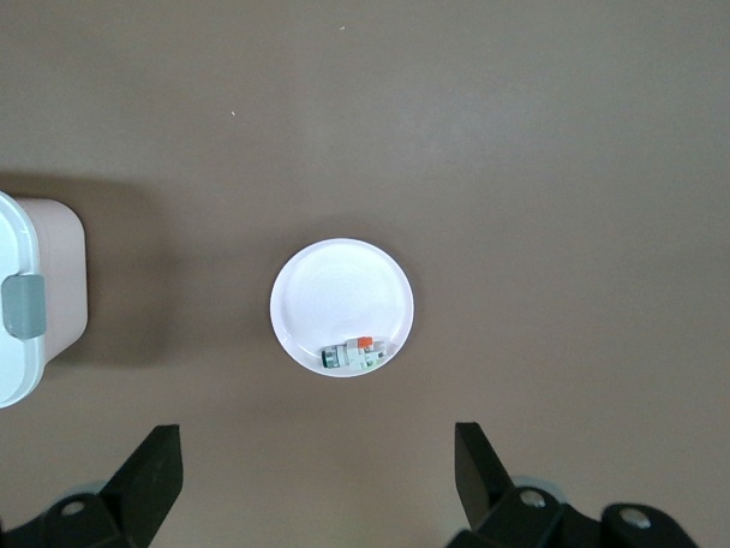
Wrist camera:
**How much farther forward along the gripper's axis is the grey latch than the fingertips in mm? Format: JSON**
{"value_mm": 300}

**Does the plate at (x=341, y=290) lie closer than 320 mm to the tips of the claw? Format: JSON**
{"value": false}

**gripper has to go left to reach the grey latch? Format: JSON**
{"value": true}

